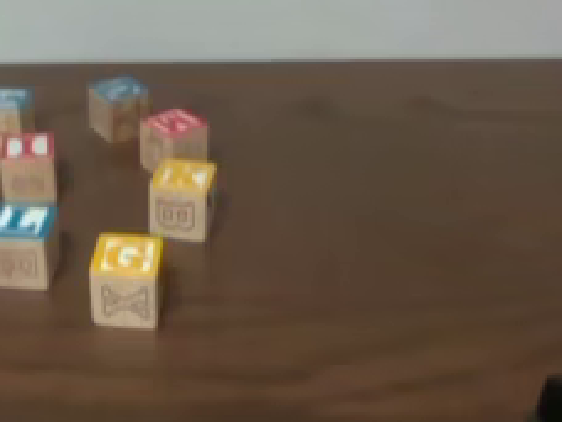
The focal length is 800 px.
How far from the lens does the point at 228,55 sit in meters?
0.616

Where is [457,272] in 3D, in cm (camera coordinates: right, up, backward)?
(8.1, -2.9, -41.3)

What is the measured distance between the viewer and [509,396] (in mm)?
347

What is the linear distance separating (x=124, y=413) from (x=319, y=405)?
0.253ft

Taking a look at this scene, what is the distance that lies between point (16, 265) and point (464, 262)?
218 mm

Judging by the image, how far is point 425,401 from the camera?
1.116ft

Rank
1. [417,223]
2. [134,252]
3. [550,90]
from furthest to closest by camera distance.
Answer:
1. [550,90]
2. [417,223]
3. [134,252]

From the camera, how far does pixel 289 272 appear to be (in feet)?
1.318

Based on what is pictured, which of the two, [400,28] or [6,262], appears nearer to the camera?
[6,262]

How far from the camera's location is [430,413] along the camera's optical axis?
335mm

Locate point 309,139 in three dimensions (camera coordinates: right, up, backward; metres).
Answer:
(0.016, 0.045, -0.519)

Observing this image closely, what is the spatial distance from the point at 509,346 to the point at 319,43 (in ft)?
1.039

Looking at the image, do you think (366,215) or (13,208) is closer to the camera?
(13,208)

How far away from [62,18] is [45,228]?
0.893 feet

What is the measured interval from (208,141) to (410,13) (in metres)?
0.203

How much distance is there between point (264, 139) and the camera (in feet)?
1.681

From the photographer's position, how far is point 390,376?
35.0 cm

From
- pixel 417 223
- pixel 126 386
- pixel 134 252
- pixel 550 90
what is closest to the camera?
pixel 126 386

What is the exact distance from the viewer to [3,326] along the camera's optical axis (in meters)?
0.349

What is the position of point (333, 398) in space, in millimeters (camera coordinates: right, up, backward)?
(19, -75, -336)

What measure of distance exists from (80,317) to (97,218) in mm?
80

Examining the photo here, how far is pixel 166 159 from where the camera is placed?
0.455 metres

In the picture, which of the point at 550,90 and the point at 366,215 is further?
the point at 550,90
